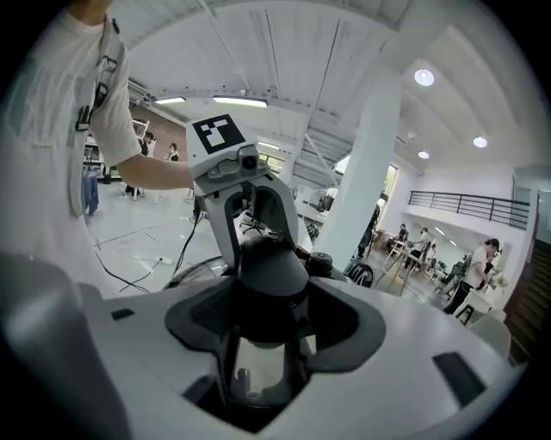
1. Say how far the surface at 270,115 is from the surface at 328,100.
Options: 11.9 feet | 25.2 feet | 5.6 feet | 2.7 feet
5.6 feet
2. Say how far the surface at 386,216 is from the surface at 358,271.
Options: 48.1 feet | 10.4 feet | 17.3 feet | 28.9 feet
17.3 feet
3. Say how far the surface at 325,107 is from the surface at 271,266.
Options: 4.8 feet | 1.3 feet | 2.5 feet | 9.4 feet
9.4 feet
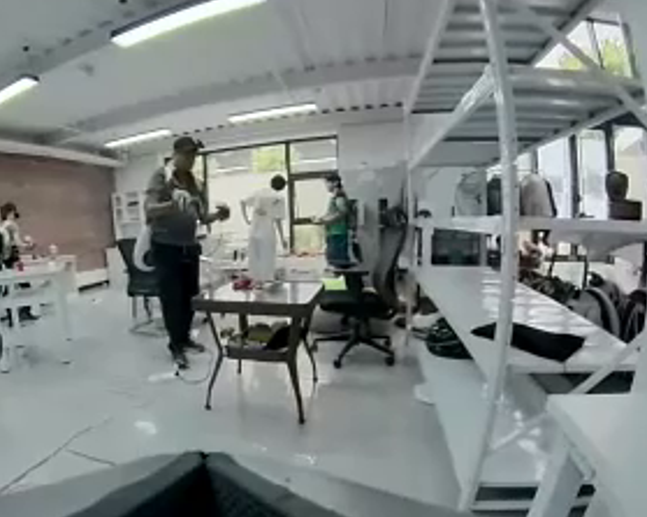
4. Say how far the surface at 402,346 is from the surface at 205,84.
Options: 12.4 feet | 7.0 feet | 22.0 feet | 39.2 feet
12.4 feet
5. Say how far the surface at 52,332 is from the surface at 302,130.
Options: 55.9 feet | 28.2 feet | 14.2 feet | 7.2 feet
14.2 feet
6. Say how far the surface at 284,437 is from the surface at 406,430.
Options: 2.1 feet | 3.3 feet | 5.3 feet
2.1 feet
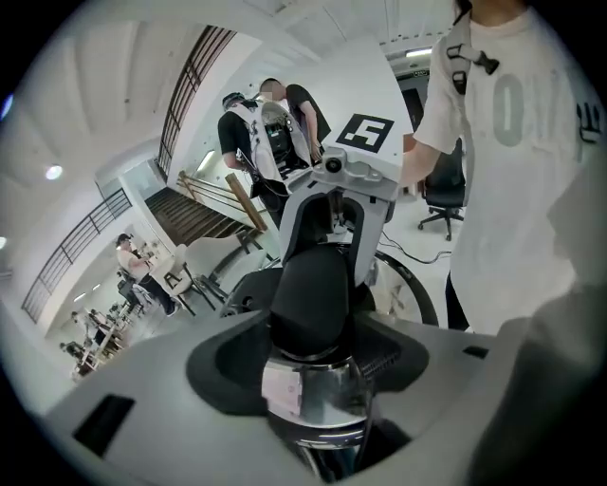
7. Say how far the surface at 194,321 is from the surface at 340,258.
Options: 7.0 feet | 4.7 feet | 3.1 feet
7.0 feet
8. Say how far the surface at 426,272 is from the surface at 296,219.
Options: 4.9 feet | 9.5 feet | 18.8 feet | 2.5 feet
4.9 feet
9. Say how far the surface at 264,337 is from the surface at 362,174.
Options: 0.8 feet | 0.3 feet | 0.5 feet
0.5 feet
